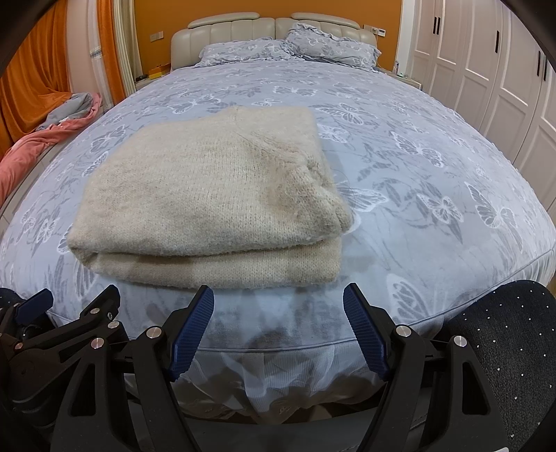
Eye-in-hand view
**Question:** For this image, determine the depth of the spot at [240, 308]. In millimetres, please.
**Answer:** 156 millimetres

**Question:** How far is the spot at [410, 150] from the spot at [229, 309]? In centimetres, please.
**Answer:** 38.1 centimetres

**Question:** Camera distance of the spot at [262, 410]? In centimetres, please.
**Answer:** 17.4 centimetres

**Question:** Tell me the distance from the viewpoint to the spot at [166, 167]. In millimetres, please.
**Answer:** 149 millimetres

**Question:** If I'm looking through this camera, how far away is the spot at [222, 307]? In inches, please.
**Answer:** 6.1 inches

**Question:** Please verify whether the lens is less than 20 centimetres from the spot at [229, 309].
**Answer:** yes

